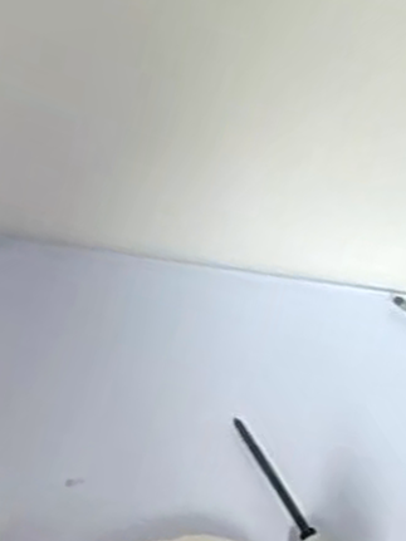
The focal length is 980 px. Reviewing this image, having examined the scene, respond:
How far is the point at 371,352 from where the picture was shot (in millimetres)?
684

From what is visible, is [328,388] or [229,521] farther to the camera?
[328,388]

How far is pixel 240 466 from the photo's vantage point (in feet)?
2.065

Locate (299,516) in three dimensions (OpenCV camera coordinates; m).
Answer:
(0.061, 0.153, 0.602)

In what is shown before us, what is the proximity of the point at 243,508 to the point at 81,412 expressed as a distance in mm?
128

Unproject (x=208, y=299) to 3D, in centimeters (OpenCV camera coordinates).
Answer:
(0.3, 2.1, 70.8)

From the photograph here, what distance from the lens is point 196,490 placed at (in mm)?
622

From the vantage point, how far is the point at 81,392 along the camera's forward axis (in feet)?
2.162

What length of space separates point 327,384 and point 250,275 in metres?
0.102

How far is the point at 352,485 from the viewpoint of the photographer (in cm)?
62.0

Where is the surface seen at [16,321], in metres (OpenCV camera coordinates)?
(-0.130, 0.035, 0.679)

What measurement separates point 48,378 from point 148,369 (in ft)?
0.229

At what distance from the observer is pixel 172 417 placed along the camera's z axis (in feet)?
2.147

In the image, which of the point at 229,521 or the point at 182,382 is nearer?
the point at 229,521

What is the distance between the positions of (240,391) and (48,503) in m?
0.152

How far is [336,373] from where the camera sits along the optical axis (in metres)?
0.674

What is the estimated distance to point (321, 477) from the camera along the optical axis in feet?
2.045

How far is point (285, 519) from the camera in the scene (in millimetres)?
601

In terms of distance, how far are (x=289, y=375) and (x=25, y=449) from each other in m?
0.187

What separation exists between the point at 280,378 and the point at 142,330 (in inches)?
4.04
